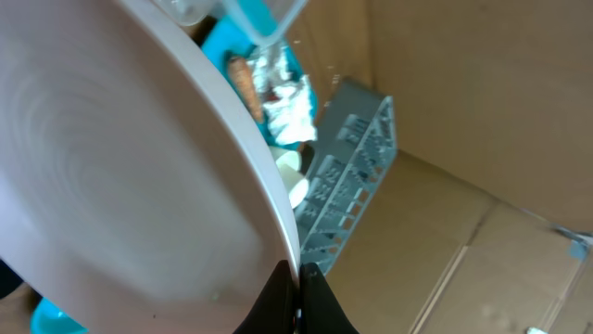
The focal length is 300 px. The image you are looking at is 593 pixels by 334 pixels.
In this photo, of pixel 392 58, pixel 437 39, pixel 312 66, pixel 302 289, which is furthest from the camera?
pixel 392 58

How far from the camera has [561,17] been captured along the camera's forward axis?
39.2 cm

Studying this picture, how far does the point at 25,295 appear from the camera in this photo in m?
0.268

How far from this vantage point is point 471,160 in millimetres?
913

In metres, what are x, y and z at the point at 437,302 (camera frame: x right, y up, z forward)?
(0.505, -0.485, 1.076)

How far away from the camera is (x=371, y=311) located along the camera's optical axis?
1127 millimetres

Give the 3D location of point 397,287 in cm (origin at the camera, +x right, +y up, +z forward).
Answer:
(37.2, -44.6, 112.2)

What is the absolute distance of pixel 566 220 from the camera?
2.999 ft

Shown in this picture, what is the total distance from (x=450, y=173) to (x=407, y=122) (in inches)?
13.48

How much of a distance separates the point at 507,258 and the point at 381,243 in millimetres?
431

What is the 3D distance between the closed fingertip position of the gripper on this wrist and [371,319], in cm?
118.8

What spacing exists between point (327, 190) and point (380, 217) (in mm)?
664

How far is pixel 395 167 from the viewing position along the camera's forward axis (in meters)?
1.225

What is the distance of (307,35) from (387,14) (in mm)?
216

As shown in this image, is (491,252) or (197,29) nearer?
(197,29)

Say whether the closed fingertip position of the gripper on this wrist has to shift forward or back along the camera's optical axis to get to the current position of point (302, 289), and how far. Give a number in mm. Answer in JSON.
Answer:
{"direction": "back", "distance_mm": 20}

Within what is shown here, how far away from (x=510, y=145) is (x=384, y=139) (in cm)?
32.3

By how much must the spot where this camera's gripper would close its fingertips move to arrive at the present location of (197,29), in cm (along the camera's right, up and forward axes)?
(-9.5, 16.8, 19.4)

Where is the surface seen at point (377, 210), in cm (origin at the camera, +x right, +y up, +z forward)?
(32.0, -16.9, 120.8)

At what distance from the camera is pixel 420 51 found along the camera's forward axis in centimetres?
60.7

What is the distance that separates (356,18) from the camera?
21.63 inches

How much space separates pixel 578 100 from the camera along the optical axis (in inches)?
19.44

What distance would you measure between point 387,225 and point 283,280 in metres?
1.181

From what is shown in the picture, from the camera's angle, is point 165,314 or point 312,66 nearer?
point 165,314

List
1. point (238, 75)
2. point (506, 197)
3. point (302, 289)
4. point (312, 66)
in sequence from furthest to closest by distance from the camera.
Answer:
point (506, 197) → point (312, 66) → point (238, 75) → point (302, 289)

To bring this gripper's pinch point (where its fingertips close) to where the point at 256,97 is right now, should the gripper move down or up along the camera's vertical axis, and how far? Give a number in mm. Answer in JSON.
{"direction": "up", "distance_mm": 121}

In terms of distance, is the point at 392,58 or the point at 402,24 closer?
the point at 402,24
